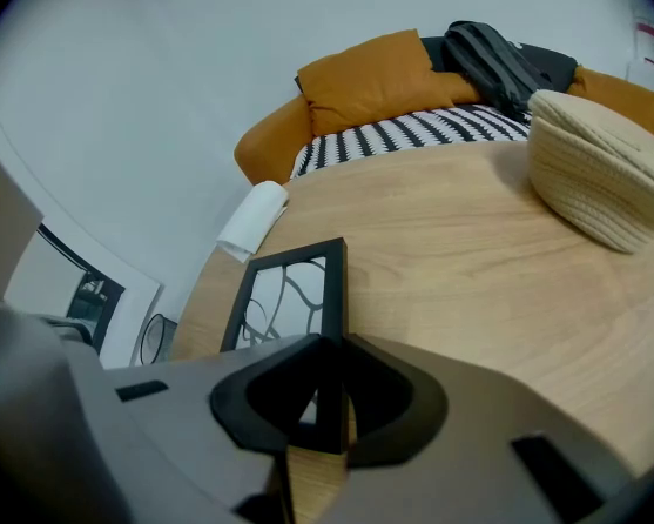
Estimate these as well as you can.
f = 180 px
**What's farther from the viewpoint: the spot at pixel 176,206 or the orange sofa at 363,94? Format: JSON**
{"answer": "spot at pixel 176,206"}

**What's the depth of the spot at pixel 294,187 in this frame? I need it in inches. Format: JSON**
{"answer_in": 11.2}

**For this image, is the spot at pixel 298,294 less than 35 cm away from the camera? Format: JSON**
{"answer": true}

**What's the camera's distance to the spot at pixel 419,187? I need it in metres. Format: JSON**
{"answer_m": 0.182}

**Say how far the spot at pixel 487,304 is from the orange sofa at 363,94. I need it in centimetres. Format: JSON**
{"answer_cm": 70.9}

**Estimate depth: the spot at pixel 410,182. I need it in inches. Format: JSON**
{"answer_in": 7.5}

